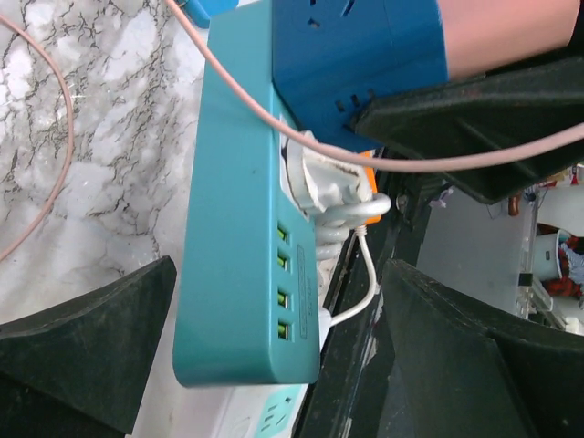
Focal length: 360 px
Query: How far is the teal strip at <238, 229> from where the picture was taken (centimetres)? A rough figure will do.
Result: 11 cm
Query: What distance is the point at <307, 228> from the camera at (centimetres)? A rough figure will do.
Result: 14 cm
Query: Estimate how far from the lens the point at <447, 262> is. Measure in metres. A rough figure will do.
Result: 0.59 m
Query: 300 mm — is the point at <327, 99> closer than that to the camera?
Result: Yes
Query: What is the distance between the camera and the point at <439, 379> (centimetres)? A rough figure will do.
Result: 9 cm
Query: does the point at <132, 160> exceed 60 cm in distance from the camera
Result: No
